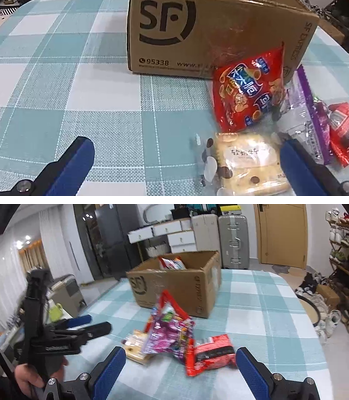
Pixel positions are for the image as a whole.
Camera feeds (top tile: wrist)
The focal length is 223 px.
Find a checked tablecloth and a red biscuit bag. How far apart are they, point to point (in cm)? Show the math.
Checked tablecloth: at (49, 82), depth ≈ 21.6 cm
Red biscuit bag: at (247, 93), depth ≈ 19.5 cm
Gap in the image plane ≈ 21.0 cm
Depth gap = 21.6 - 19.5 = 2.1 cm
Straight-line distance = √(gap in the image plane² + depth gap²) = √(21.0² + 2.1²) = 21.1 cm
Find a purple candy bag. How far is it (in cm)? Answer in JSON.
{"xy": [308, 114], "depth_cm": 15.9}
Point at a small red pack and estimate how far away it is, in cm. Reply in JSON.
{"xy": [344, 126], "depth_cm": 18.4}
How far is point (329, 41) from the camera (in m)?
0.422
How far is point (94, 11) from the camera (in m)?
0.367
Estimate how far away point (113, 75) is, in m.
0.242
